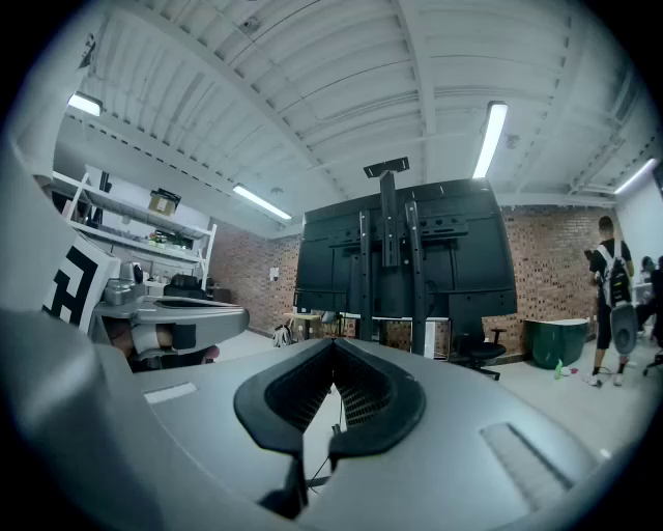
Need depth of the screen stand at (404, 250) from the camera. I need it in centimeters. Answer in JSON. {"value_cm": 67.3}
Need depth of the surface at (272, 150) from the camera. I need it in centimeters. Answer in JSON. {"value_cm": 172.0}
Need depth of the surface at (288, 188) from the camera. I need it in centimeters. Answer in JSON. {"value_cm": 226.3}
Need depth of the surface at (383, 275) from the camera. I need it in centimeters. Answer in JSON. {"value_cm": 69.8}
